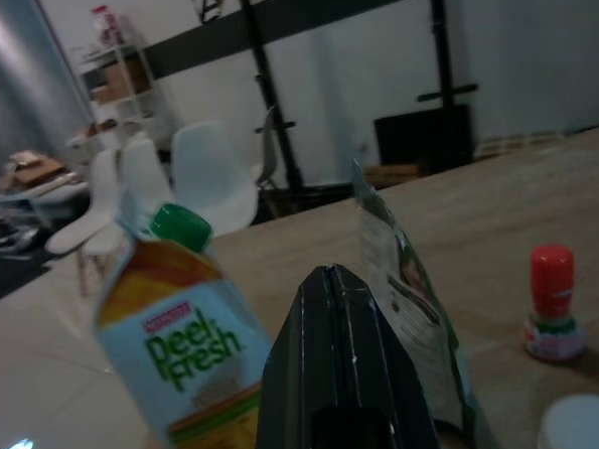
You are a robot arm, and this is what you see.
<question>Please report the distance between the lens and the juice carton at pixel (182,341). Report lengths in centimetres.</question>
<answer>18.1 centimetres.</answer>
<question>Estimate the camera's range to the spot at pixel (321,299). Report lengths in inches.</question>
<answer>3.5 inches.</answer>
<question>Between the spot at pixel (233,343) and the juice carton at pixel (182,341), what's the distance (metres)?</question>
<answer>0.024 metres.</answer>
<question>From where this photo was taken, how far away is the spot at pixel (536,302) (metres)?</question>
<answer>0.306 metres.</answer>
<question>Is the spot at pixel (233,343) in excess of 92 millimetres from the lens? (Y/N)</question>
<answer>Y.</answer>
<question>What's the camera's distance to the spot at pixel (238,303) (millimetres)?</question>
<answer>205 millimetres.</answer>
